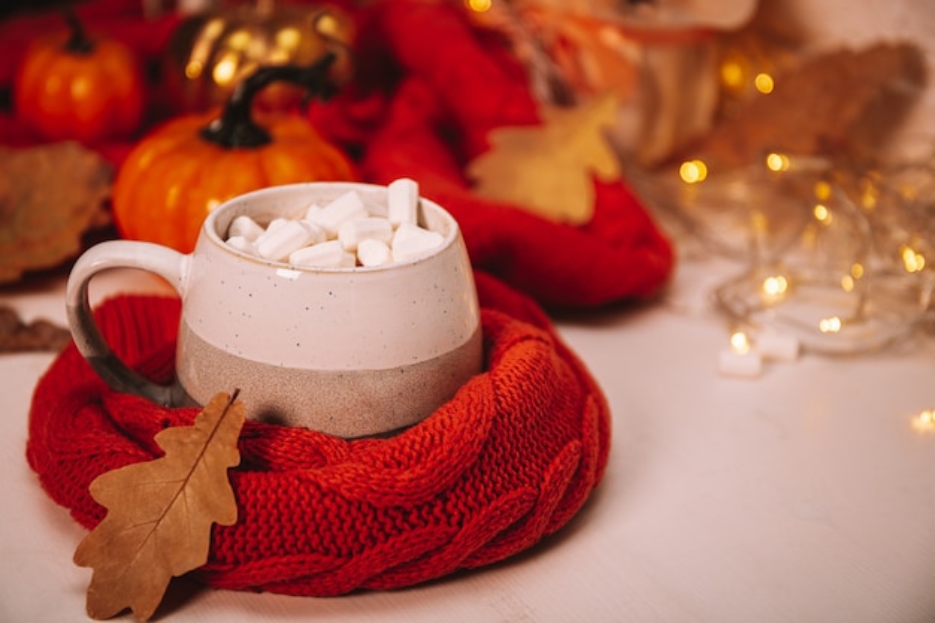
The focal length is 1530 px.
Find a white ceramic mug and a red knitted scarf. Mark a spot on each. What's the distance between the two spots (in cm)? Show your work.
White ceramic mug: at (302, 323), depth ≈ 56.7 cm
Red knitted scarf: at (350, 484), depth ≈ 55.7 cm
Difference in the image plane ≈ 6.1 cm
Depth difference = 56.7 − 55.7 = 1.0 cm
Total distance = √(difference in the image plane² + depth difference²) = √(6.1² + 1.0²) = 6.2 cm
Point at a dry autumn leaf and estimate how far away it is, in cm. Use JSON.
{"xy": [822, 109], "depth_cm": 93.6}
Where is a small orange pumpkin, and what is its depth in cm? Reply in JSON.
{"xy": [223, 160], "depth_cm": 75.7}
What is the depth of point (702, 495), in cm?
64.5
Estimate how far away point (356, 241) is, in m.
0.604
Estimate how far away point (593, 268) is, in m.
0.774
